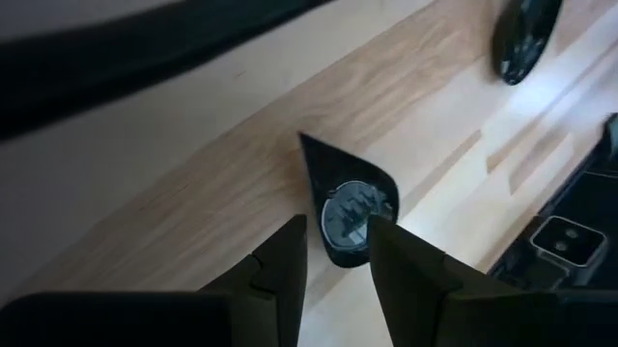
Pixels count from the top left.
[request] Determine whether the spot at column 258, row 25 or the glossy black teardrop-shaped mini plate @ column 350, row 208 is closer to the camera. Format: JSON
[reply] {"answer": "spot at column 258, row 25"}
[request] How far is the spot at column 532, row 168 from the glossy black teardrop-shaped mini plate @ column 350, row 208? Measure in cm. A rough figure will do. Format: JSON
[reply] {"answer_cm": 22}
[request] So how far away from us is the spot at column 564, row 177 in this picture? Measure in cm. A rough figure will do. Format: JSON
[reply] {"answer_cm": 32}
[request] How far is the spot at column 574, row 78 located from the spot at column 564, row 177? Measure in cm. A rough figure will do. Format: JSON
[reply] {"answer_cm": 11}
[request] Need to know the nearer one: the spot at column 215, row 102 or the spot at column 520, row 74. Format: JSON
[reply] {"answer": "spot at column 215, row 102"}
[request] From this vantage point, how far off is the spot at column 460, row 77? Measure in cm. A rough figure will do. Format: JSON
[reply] {"answer_cm": 19}
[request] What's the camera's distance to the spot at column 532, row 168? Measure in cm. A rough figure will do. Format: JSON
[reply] {"answer_cm": 28}
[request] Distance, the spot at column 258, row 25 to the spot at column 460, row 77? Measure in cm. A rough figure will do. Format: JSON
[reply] {"answer_cm": 13}
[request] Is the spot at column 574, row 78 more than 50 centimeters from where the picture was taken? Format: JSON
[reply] {"answer": false}
